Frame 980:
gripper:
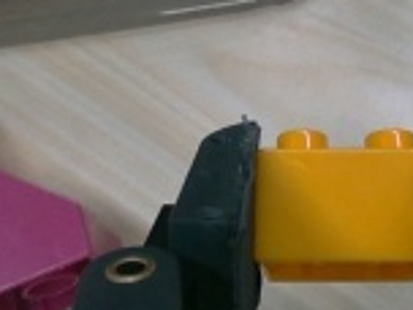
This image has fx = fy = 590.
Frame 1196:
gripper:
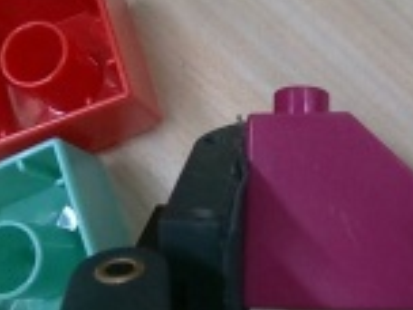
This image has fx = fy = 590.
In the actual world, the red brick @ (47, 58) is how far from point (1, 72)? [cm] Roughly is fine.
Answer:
1
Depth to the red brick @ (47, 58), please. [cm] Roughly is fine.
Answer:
12
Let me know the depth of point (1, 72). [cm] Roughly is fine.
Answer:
12
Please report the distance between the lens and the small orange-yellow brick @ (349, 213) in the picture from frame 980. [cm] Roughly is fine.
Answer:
9
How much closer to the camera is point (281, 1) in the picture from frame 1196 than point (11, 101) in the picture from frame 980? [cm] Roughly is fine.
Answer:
7
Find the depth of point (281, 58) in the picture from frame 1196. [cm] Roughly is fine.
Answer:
12
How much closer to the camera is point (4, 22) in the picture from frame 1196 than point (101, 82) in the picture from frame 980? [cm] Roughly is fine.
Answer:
7
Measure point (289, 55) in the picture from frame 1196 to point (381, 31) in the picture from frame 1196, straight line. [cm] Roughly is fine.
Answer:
2
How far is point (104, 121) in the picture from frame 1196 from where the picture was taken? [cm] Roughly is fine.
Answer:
11
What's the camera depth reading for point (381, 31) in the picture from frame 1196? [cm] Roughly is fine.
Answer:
12
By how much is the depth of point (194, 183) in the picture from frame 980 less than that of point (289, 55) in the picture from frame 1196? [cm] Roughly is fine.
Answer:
4
